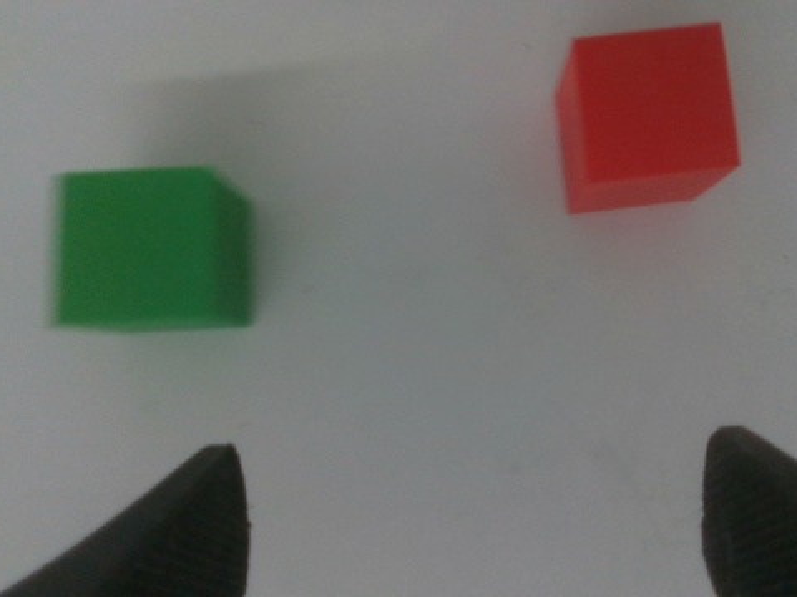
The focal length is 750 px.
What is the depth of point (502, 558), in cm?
28.0
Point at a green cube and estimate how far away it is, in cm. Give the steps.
Location: (153, 272)
Endpoints: (152, 169), (152, 329)
Span in the image = 329 - 169 = 160 px
Real span ≈ 5.2 cm
Distance = focal length * real span / span in the image = 750 * 5.2 / 160 = 24.4 cm
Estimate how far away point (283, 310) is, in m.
0.292
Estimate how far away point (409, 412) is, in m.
0.287
